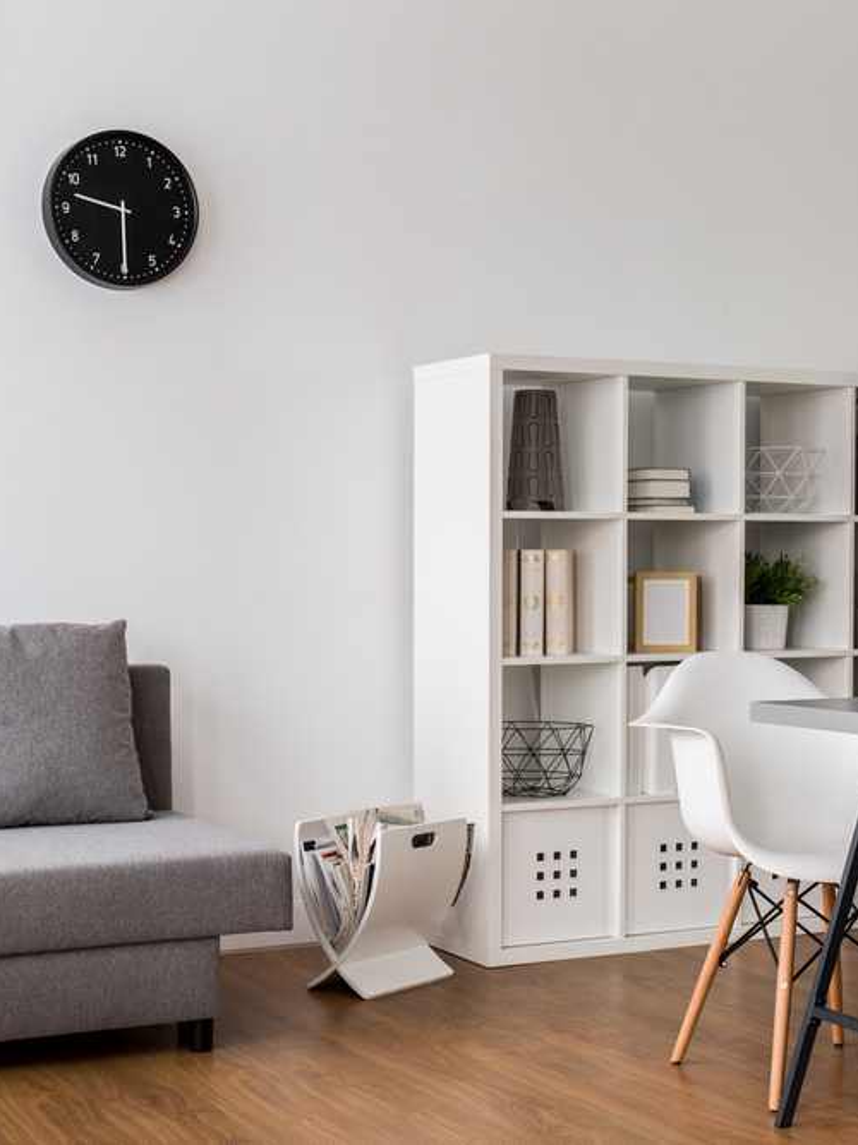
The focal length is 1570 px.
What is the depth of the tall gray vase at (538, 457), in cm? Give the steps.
Opposite edges: (535, 389), (535, 510)
True span ≈ 31.9 cm
Span in the image = 510 - 389 = 121 px
Distance = focal length · true span / span in the image = 1570 · 31.9 / 121 = 413.9 cm
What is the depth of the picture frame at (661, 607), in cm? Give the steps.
Opposite edges: (665, 571), (665, 652)
True span ≈ 22.0 cm
Span in the image = 652 - 571 = 81 px
Distance = focal length · true span / span in the image = 1570 · 22.0 / 81 = 426.4 cm
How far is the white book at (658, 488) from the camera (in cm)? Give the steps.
Opposite edges: (627, 489), (690, 489)
True span ≈ 17.0 cm
Span in the image = 690 - 627 = 63 px
Distance = focal length · true span / span in the image = 1570 · 17.0 / 63 = 423.7 cm
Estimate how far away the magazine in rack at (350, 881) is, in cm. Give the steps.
Opposite edges: (418, 805), (328, 949)
True span ≈ 41.0 cm
Span in the image = √((418 - 328)² + (949 - 805)²) = 170 px
Distance = focal length · true span / span in the image = 1570 · 41.0 / 170 = 378.6 cm
